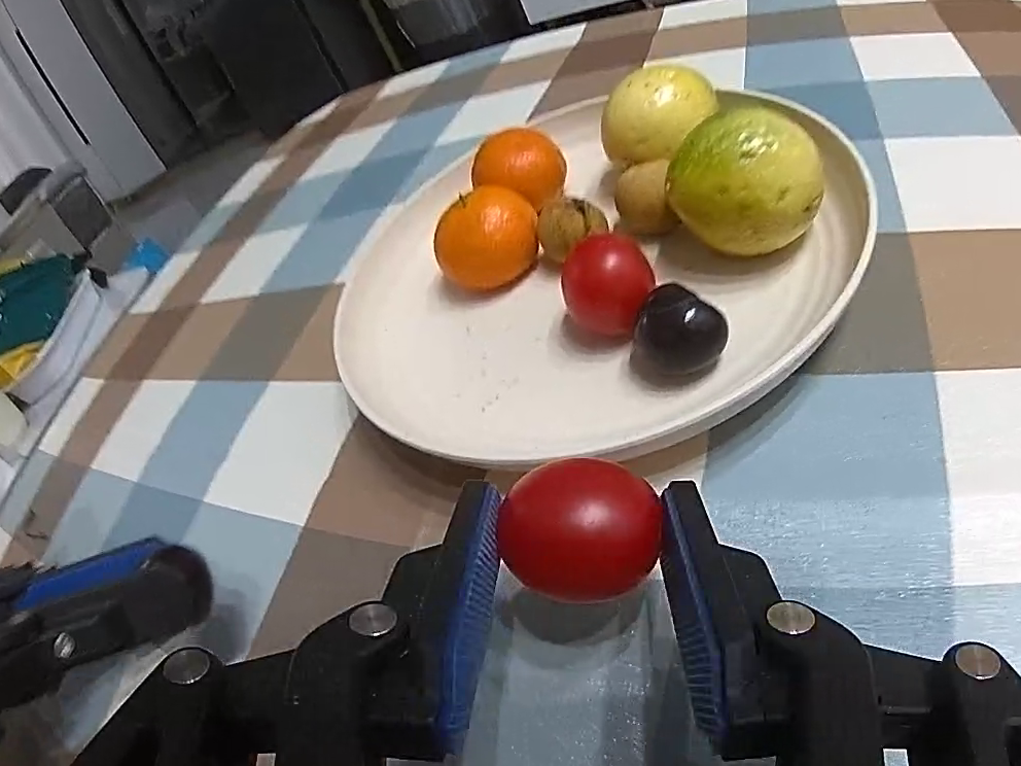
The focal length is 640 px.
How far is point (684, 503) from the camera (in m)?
0.112
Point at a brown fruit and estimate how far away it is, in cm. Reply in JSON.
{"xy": [567, 221], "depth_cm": 22.6}
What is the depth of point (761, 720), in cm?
6.5
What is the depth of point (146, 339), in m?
0.362
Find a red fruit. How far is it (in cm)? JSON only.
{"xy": [578, 527], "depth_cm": 11.3}
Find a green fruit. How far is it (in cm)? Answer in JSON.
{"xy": [744, 179], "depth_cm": 18.2}
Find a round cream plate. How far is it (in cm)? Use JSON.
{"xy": [476, 379], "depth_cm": 21.8}
